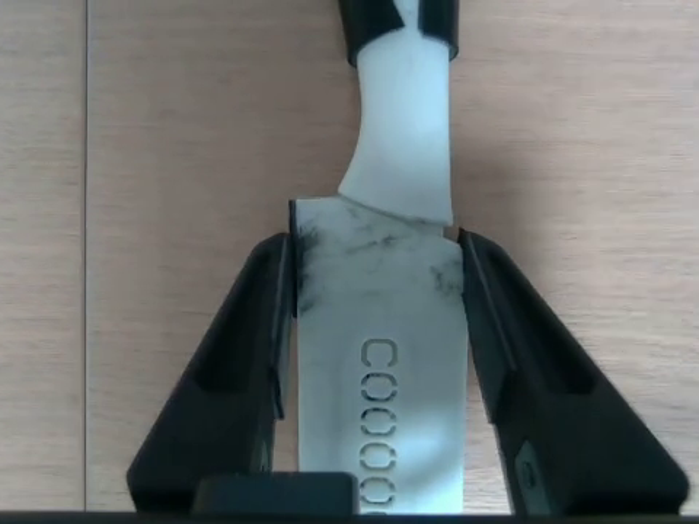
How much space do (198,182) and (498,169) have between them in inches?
3.60

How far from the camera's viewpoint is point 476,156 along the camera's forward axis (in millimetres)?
144

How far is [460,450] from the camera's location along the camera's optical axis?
123 millimetres

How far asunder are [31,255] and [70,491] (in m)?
0.07

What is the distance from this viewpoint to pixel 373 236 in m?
0.12

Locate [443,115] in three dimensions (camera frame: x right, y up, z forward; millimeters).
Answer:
(24, 38, 123)

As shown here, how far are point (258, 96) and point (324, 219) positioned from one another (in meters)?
0.05

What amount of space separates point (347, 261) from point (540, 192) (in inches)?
2.69

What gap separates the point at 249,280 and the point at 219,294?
0.147 feet

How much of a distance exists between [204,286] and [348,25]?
0.09m

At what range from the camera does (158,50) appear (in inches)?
5.69

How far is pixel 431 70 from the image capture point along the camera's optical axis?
0.399 feet

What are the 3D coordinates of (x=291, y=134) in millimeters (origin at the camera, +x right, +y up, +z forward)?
(-18, 39, 145)

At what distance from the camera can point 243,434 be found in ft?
0.23

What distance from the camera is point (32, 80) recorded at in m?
0.14

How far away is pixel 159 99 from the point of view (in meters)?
0.14

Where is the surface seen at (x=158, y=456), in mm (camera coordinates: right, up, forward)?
(-27, -28, 67)

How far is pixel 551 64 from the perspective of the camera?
14.4 cm
